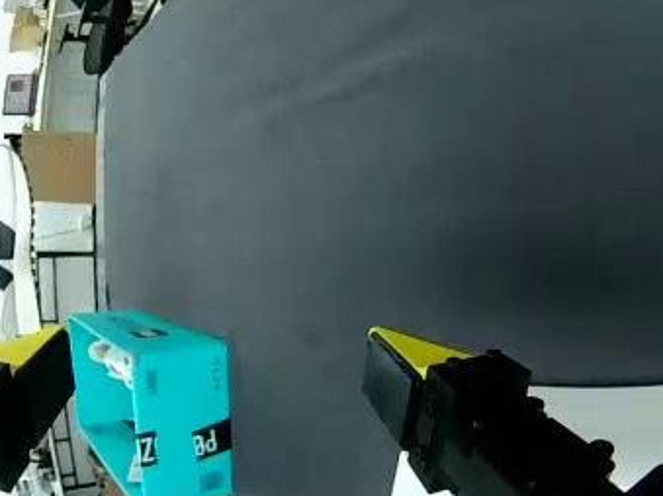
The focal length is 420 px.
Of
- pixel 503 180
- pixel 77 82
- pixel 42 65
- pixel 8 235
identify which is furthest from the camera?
pixel 77 82

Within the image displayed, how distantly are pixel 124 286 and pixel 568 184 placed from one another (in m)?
0.93

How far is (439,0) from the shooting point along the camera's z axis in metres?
0.34

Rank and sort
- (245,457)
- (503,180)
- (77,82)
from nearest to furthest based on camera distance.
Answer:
(503,180)
(245,457)
(77,82)

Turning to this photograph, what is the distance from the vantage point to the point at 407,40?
0.37m

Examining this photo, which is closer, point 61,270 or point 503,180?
point 503,180

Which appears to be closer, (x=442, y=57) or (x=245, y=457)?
(x=442, y=57)

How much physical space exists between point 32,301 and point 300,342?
0.35 meters

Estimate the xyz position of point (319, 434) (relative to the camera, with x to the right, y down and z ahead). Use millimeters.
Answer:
(-2, 232, 480)

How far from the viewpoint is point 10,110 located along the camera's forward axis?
7.466 ft

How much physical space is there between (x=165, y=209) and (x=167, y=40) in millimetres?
358

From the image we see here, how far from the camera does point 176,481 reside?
0.53 meters

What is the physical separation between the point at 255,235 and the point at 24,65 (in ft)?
11.12

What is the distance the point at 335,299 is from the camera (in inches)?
18.11

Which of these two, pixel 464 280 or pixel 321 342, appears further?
pixel 321 342

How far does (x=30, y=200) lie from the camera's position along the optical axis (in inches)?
16.83

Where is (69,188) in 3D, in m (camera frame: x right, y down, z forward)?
(-1.613, -0.337, 2.174)

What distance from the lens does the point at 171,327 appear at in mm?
696

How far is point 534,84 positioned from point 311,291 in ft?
1.06

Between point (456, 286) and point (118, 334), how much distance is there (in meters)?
0.53

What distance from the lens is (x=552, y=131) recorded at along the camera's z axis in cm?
29.5

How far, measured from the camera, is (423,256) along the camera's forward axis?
0.39m

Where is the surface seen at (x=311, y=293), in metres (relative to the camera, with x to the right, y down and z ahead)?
(-0.022, 0.054, 0.484)
